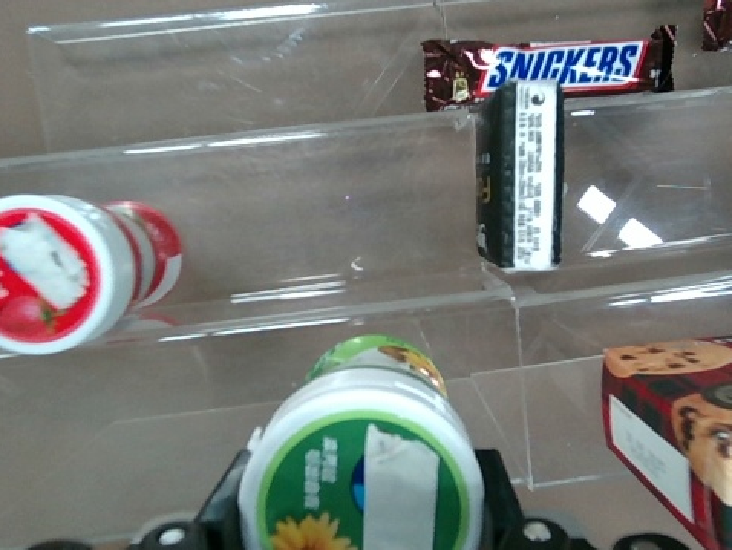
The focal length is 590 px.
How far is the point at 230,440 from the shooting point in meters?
0.260

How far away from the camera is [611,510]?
38.9 cm

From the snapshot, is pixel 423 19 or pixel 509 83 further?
pixel 423 19

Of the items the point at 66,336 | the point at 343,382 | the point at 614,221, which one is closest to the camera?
the point at 343,382

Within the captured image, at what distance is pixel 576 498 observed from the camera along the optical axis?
1.274 feet

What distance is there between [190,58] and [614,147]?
0.264 metres

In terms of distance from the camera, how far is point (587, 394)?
0.766ft

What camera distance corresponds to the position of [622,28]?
1.174ft

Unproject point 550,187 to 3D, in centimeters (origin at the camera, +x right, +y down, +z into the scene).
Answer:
(7.3, -3.5, 22.9)

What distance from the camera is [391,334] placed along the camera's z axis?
0.760 ft

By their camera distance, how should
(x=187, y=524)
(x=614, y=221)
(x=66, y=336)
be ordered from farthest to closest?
(x=614, y=221) > (x=66, y=336) > (x=187, y=524)

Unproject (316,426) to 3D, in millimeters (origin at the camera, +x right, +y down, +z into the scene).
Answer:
(-10, 33, 128)

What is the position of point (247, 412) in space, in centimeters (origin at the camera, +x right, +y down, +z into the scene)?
(-5.4, 6.4, 27.7)

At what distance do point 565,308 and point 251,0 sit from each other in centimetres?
26.7

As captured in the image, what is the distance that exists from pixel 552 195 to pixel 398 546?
0.151m

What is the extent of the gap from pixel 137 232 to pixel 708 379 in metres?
0.213

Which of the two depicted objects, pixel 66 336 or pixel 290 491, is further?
pixel 66 336

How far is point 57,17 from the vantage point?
362 mm

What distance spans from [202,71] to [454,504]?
31.7 cm

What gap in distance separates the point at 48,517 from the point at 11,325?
8.5cm

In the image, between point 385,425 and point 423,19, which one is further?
point 423,19

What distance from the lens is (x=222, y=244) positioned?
14.76 inches

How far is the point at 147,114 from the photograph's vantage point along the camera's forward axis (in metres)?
0.367
